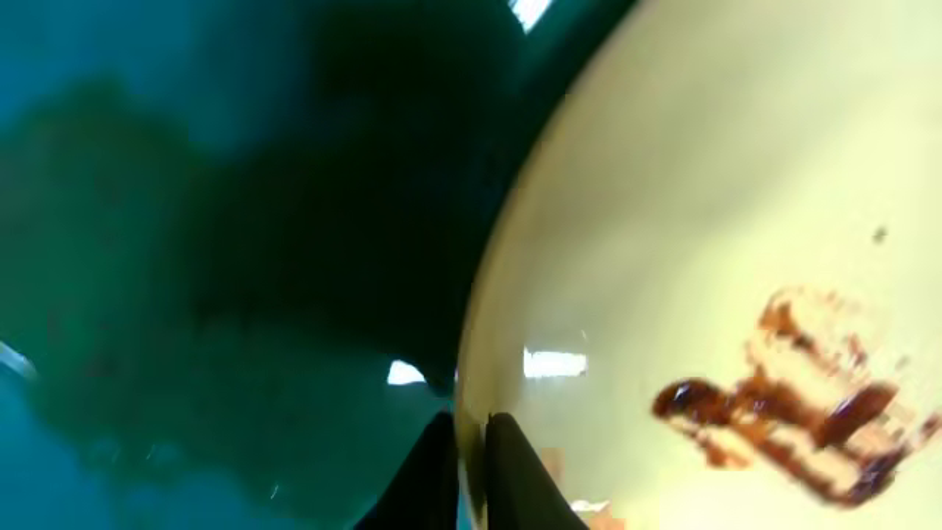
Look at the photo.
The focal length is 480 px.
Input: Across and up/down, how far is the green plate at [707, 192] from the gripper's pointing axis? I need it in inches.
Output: right: 1.8 in, then up: 1.7 in
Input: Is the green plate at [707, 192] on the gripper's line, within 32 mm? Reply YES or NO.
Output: NO
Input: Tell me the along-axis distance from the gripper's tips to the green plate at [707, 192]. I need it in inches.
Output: 0.8 in
